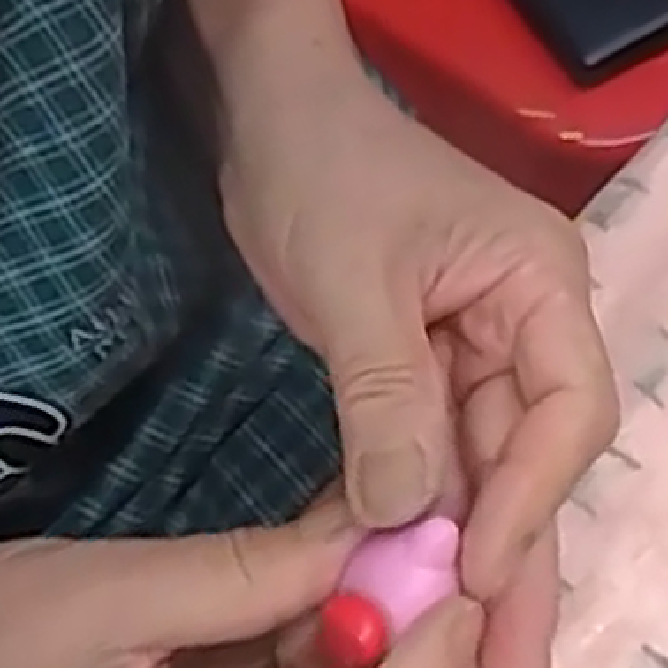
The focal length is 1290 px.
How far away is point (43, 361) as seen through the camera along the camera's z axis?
324mm

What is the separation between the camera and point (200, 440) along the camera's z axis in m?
0.425

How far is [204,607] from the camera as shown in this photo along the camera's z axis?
0.274 meters

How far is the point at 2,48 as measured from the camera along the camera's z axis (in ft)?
0.875

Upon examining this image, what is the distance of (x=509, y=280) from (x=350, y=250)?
3.7cm

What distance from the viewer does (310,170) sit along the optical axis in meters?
0.298

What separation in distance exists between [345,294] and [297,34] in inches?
3.19

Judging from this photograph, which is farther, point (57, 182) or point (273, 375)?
point (273, 375)

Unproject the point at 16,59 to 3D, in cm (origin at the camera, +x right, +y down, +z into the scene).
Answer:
(-6.5, -5.6, 26.9)

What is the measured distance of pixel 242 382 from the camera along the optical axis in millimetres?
425

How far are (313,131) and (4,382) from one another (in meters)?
0.096

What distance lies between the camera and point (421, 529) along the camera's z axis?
271 mm

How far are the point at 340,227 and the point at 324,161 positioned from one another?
0.072 ft

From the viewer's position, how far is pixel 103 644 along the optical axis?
27.2 centimetres

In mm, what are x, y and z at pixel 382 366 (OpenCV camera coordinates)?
(11, 7, 278)

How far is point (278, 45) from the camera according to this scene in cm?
32.2

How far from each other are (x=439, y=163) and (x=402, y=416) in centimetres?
6.4

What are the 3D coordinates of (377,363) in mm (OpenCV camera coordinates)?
(9, 6, 278)
